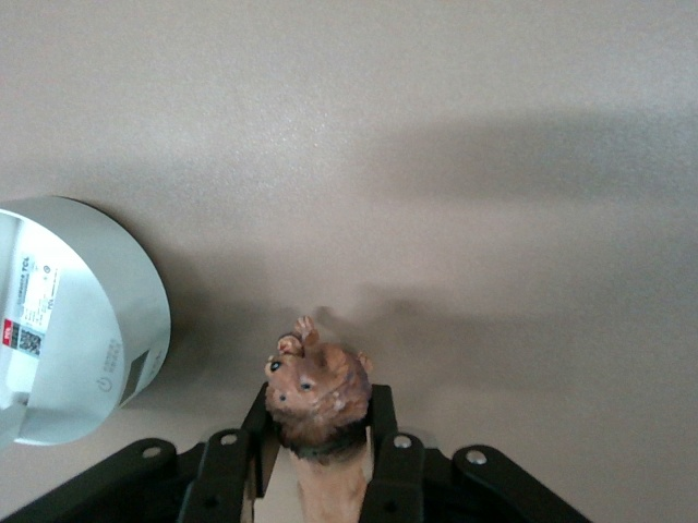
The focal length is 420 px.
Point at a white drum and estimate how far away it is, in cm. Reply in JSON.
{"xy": [92, 317], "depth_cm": 18.0}
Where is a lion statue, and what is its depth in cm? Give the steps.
Location: (322, 394)
Endpoints: (272, 420), (364, 418)
Span in pixels = √((364 − 272)² + (420 − 418)²) = 92 px
Physical span ≈ 2.8 cm
Distance = focal length × physical span ÷ span in pixels = 420 × 2.8 ÷ 92 = 12.8 cm
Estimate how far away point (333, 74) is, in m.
0.175
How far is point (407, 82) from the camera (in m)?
0.172
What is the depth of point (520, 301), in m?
0.188
